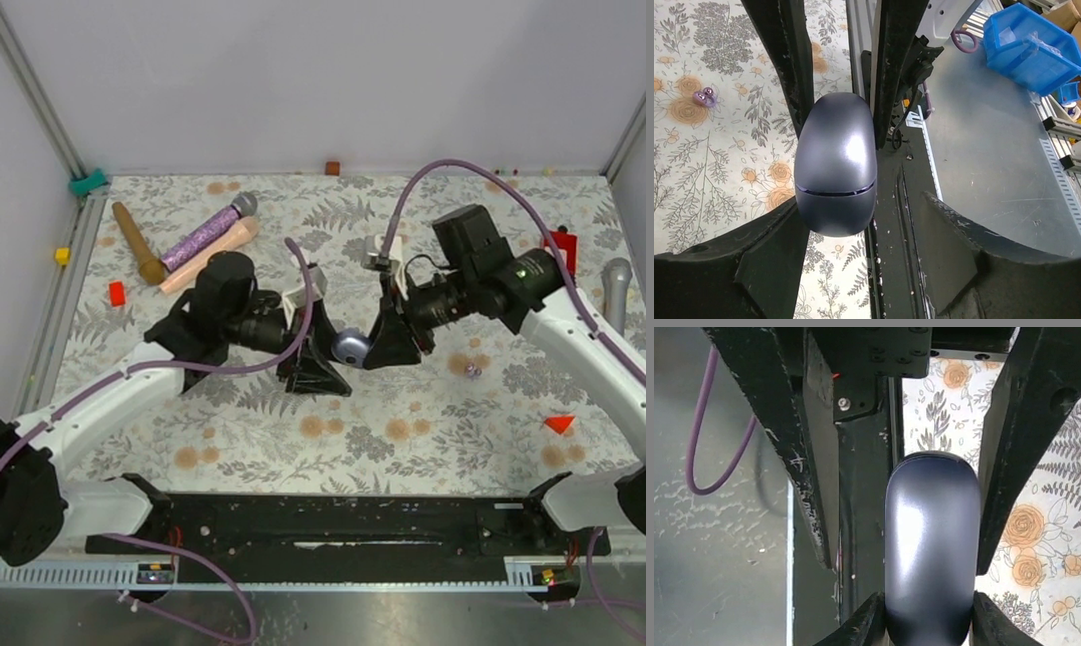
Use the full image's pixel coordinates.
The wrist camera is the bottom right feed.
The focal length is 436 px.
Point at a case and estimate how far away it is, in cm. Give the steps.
Pixel: (932, 555)
Edges: (885, 552), (977, 555)
Size in pixels = √((977 − 885)² + (555 − 552)²) = 92 px
True size ≈ 2.6 cm
Distance from the camera = focal length × true size ÷ size in pixels = 436 × 2.6 ÷ 92 = 12.3 cm
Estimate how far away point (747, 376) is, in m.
0.12
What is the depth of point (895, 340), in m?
0.15
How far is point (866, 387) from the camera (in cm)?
47.2
